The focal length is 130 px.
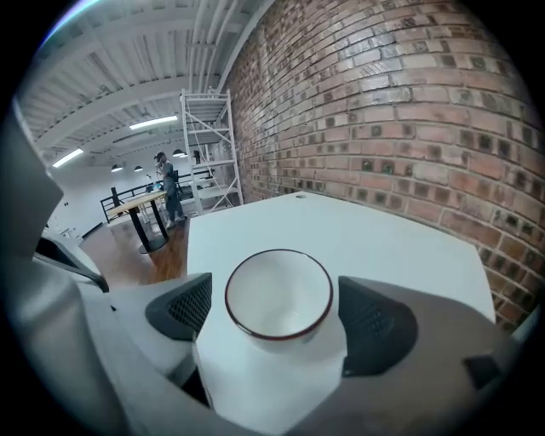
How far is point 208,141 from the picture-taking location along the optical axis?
1795 millimetres

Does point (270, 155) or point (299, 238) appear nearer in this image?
point (299, 238)

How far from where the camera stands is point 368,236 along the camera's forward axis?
273 millimetres

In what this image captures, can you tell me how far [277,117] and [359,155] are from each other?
61.6cm

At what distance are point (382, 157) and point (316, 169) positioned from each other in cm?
31.9

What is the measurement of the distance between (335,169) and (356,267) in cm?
46.2

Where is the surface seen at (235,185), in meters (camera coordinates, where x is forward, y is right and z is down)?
(1.770, -0.553, -0.446)

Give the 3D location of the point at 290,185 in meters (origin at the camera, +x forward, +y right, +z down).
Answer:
(0.827, 0.110, -0.205)

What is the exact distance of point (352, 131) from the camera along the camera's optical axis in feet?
1.313

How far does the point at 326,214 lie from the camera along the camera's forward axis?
0.415m

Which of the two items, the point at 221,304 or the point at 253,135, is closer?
the point at 221,304

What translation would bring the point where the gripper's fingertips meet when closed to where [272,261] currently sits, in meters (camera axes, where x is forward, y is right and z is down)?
(0.014, 0.005, -0.009)

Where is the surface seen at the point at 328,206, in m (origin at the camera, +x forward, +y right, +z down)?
(0.477, 0.211, -0.038)

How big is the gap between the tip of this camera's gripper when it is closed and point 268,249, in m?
0.164

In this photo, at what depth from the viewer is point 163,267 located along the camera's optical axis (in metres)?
1.221

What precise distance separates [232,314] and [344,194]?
0.587 metres

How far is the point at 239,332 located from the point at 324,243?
0.227 metres

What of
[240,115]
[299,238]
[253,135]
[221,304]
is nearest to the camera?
[221,304]

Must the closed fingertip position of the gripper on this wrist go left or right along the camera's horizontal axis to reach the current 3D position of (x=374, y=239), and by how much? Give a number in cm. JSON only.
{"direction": "right", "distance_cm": 24.5}

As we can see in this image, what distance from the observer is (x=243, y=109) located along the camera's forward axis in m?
1.097

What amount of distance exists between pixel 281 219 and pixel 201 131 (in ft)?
5.296

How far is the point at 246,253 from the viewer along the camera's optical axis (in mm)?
261

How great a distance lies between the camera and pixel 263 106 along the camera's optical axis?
2.666 ft

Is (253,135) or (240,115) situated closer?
(253,135)

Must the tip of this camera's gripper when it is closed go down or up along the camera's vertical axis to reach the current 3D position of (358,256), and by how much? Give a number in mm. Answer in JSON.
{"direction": "down", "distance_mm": 26}

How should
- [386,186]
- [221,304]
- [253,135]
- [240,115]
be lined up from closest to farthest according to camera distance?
[221,304] → [386,186] → [253,135] → [240,115]

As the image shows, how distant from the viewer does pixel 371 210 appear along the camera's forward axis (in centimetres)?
40.5
